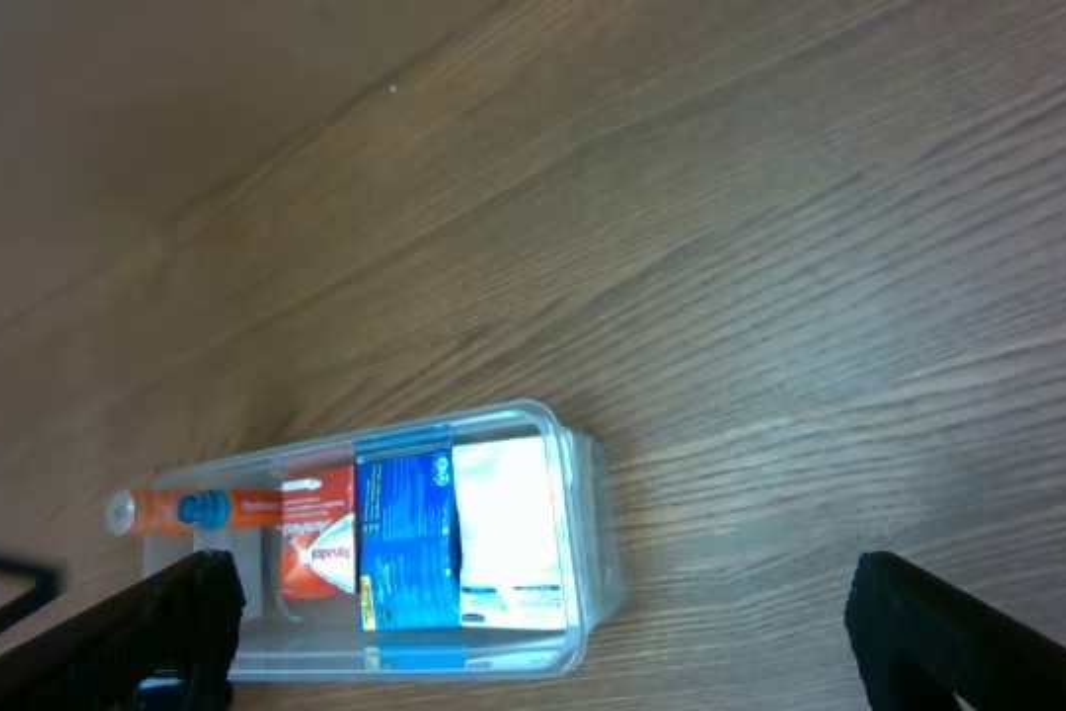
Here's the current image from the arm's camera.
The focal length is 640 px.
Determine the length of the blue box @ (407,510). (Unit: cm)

10.9

